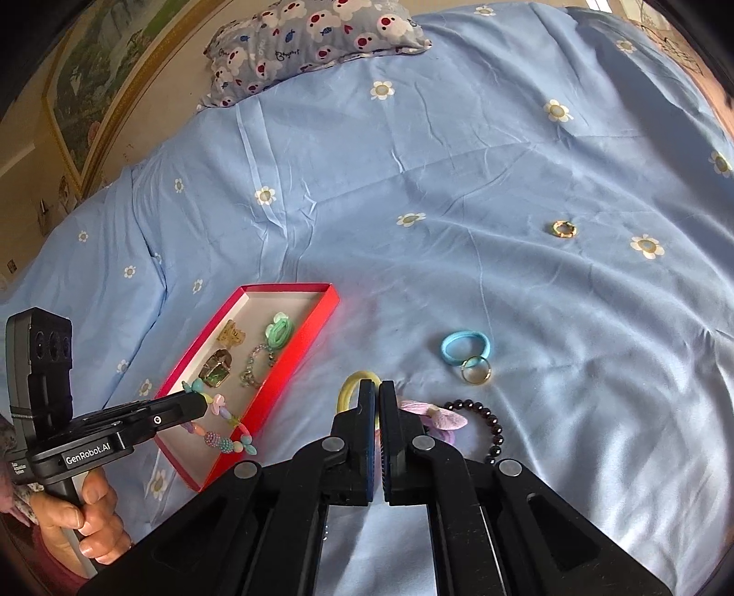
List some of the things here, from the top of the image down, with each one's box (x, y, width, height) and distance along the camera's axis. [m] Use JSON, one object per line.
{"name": "gold ring", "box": [552, 220, 26, 18], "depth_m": 0.263}
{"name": "red box", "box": [155, 283, 184, 208], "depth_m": 0.370}
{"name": "green hair tie", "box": [265, 312, 30, 38], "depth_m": 0.348}
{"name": "black bead bracelet", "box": [444, 399, 60, 66], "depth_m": 0.170}
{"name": "pink bow hair tie", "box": [400, 400, 67, 30], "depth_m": 0.177}

